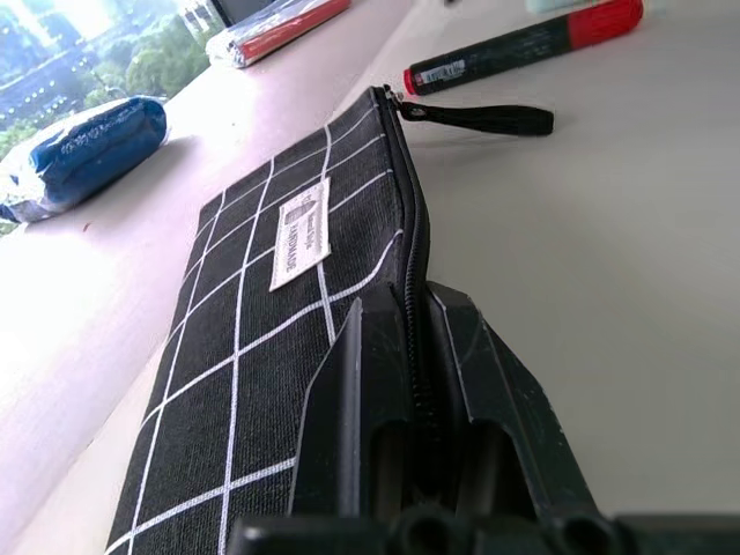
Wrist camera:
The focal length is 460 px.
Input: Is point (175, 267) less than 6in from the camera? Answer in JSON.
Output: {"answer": false}
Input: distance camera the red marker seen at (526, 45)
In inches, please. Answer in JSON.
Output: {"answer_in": 8.9}
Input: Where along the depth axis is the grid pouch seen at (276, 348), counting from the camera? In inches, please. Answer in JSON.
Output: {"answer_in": 5.3}
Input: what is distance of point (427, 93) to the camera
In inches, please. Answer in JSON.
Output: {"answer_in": 10.2}
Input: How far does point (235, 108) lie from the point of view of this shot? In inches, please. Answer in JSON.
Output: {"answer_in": 17.6}
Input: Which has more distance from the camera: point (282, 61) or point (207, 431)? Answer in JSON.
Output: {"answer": "point (282, 61)"}
